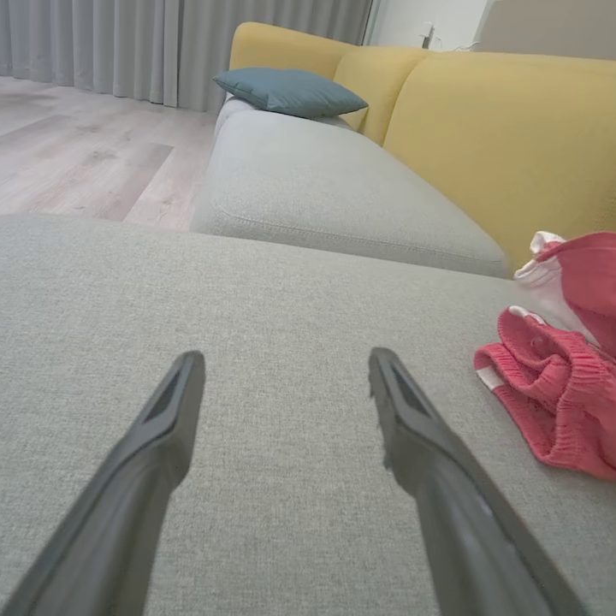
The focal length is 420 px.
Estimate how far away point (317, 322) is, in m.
0.332
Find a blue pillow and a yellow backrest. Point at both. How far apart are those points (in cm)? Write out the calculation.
Blue pillow: pixel (293, 92), depth ≈ 156.9 cm
Yellow backrest: pixel (575, 146), depth ≈ 68.1 cm
Difference across the image ≈ 73.7 cm
Depth difference = 156.9 - 68.1 = 88.8 cm
Distance = √(difference across the image² + depth difference²) = √(73.7² + 88.8²) = 115.4 cm
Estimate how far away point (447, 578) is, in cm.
6.6
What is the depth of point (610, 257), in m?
0.232
